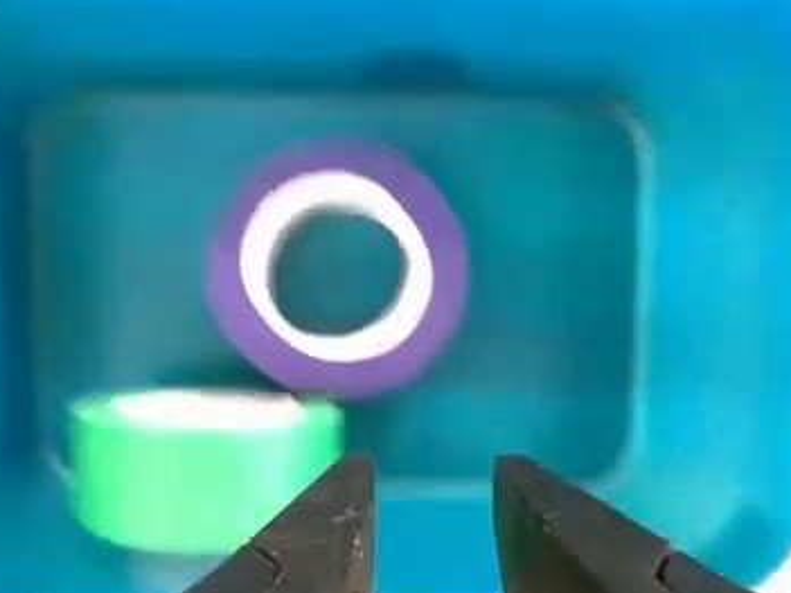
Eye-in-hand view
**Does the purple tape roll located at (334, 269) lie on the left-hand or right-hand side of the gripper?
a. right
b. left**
b. left

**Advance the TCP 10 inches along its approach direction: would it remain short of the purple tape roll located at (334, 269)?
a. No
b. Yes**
a. No

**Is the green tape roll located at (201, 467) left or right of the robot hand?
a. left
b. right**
a. left

